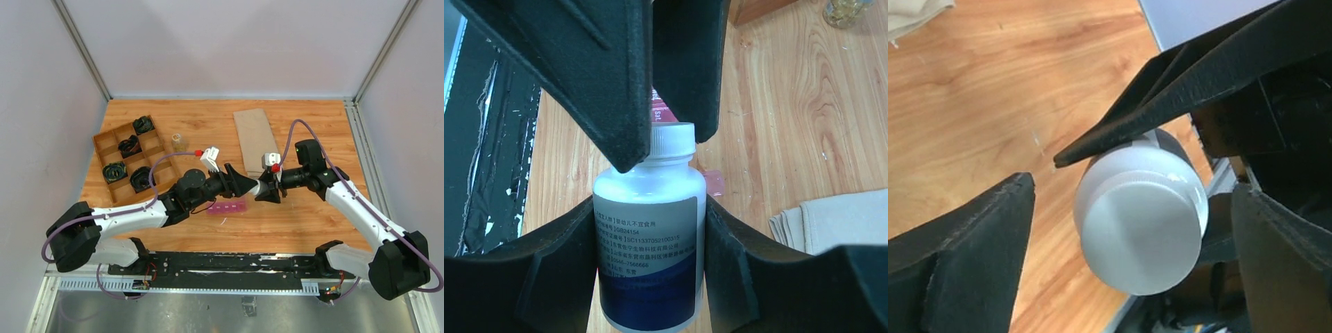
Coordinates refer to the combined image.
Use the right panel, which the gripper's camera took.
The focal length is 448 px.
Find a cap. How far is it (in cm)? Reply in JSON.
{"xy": [1140, 225], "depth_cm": 13.9}
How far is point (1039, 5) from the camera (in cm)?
44.4
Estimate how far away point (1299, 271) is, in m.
0.090
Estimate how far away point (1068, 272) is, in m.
0.380
